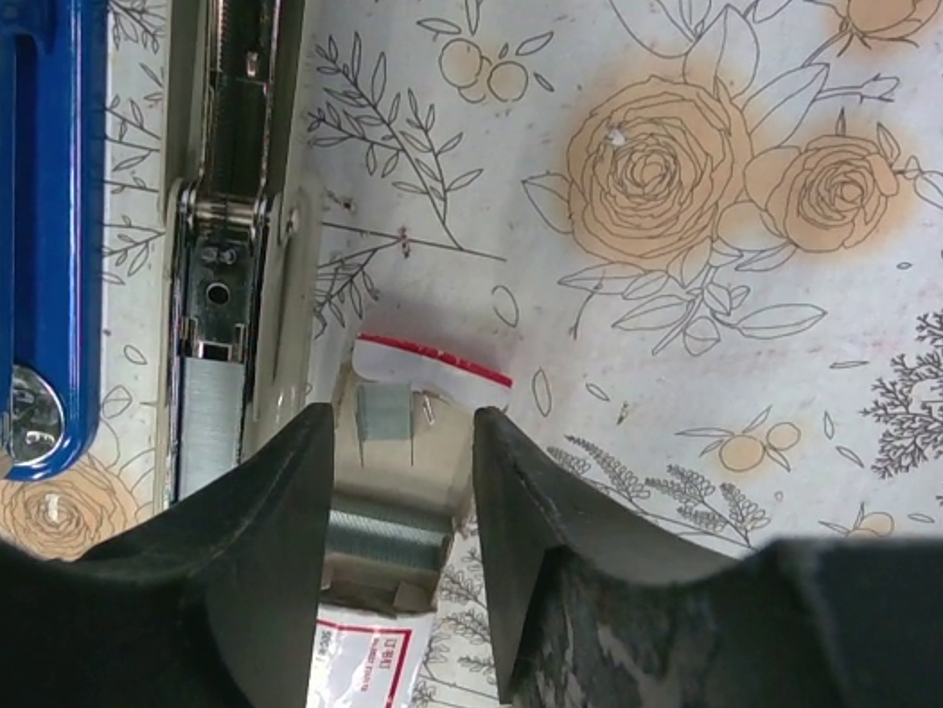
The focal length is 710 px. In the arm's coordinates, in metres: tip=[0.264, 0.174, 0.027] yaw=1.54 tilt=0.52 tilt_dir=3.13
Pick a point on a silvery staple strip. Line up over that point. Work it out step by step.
Silvery staple strip: pixel (385, 547)
Where the gripper would land: (403, 388)
Offset right in the image ≈ -0.005 m
Offset up in the image ≈ -0.045 m
Image right, in the arm's axes = (cos(yaw), sin(yaw)) = (cos(1.54), sin(1.54)) = (0.031, 1.000)
Image up, in the arm's axes = (-sin(yaw), cos(yaw)) = (-1.000, 0.031)
Move = offset right · image right + offset up · image up = -0.005 · (0.031, 1.000) + (-0.045) · (-1.000, 0.031) = (0.045, -0.006) m
Goal = tip + move = (0.264, 0.174) + (0.045, -0.006) = (0.309, 0.168) m
Distance to move = √(0.045² + (-0.006)²) = 0.045 m
Lined up to begin with (within 0.02 m)? 0.045 ≥ 0.02, so no
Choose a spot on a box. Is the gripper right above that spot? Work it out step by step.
Box: pixel (365, 678)
Where the gripper would land: (403, 388)
Offset right in the image ≈ -0.010 m
Offset up in the image ≈ -0.083 m
Image right, in the arm's axes = (cos(yaw), sin(yaw)) = (cos(1.54), sin(1.54)) = (0.031, 1.000)
Image up, in the arm's axes = (-sin(yaw), cos(yaw)) = (-1.000, 0.031)
Move = offset right · image right + offset up · image up = -0.010 · (0.031, 1.000) + (-0.083) · (-1.000, 0.031) = (0.083, -0.013) m
Goal = tip + move = (0.264, 0.174) + (0.083, -0.013) = (0.347, 0.161) m
Distance to move = √(0.083² + (-0.013)²) = 0.084 m
Lined up (within 0.02 m)? 0.084 ≥ 0.02, so no
